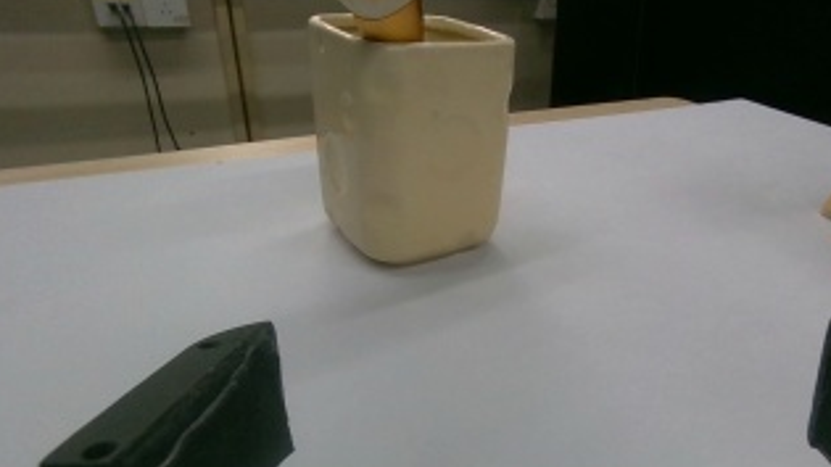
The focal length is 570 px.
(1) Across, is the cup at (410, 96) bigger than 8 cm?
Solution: yep
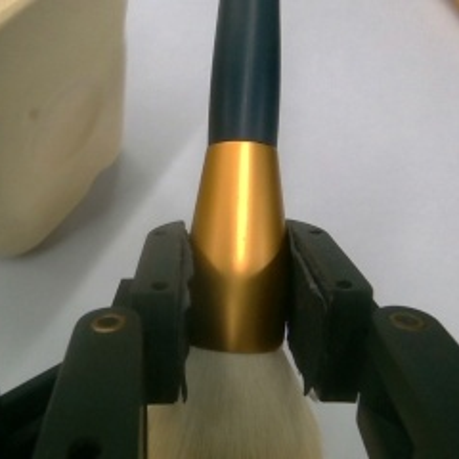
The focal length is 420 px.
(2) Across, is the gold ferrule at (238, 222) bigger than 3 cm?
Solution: nope
